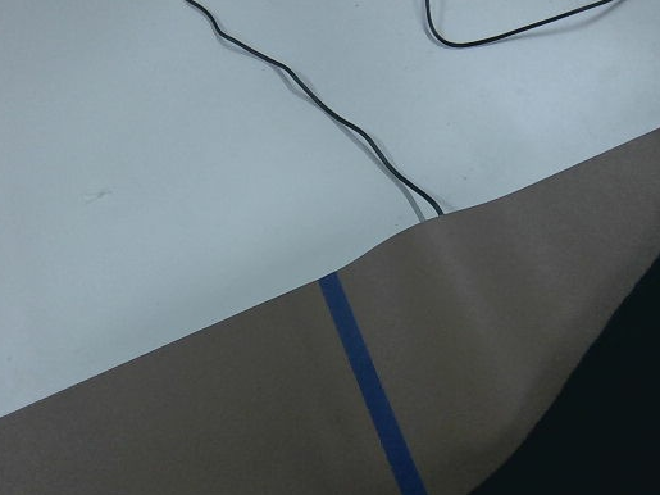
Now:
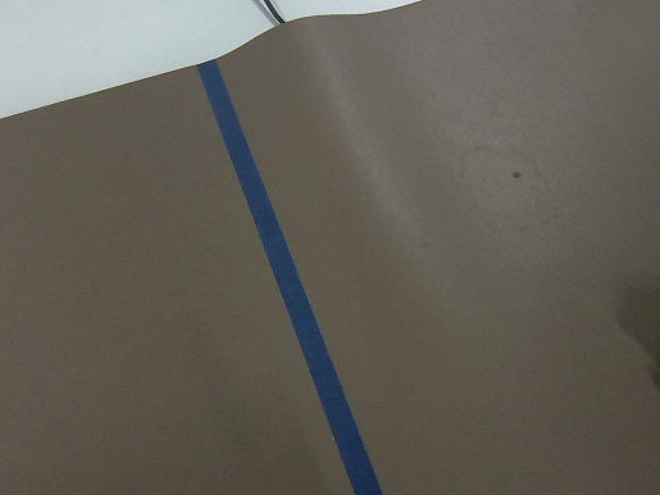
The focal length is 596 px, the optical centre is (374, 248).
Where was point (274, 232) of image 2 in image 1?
[410, 474]
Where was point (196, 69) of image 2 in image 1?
[318, 284]
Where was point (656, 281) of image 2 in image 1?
out of view
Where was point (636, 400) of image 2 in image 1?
out of view
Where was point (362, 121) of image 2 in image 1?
[493, 332]
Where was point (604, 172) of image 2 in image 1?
out of view
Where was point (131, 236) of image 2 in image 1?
[266, 482]
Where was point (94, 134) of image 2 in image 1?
[224, 365]
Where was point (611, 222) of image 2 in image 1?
out of view
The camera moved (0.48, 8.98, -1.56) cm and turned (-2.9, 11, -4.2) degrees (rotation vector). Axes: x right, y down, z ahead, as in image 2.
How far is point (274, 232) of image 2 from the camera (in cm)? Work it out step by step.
Match in image 1: (410, 474)
Lens distortion: small
Without the rotation = (410, 474) rotated by (2.9, -11, 4.2) degrees = (280, 440)
Disparity in y = 440 - 232 = 208 px
Pixels from centre = 440 - 248 = 192 px
Depth = (focal length · move down - pixels from centre · move ahead) / disparity = (596 · 8.98 - 192 · (-1.56)) / 208 = (5352.08 - (-299.52)) / 208 = 5651.6 / 208 = 27.2 cm
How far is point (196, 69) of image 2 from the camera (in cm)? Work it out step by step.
Match in image 1: (318, 284)
Lens distortion: small
Without the rotation = (318, 284) rotated by (2.9, -11, 4.2) degrees = (198, 246)
Disparity in y = 246 - 69 = 177 px
Pixels from centre = 246 - 248 = -2 px
Depth = (focal length · move down - pixels from centre · move ahead) / disparity = (596 · 8.98 - (-2) · (-1.56)) / 177 = (5352.08 - 3.12) / 177 = 5348.96 / 177 = 30.2 cm
